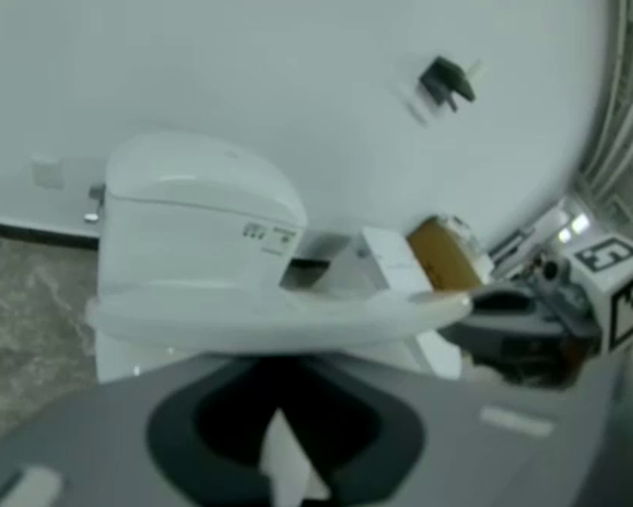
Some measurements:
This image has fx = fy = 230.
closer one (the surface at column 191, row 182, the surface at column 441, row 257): surface at column 191, row 182
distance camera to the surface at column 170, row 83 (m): 0.353
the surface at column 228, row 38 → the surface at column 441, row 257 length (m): 1.449
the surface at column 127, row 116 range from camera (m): 0.362
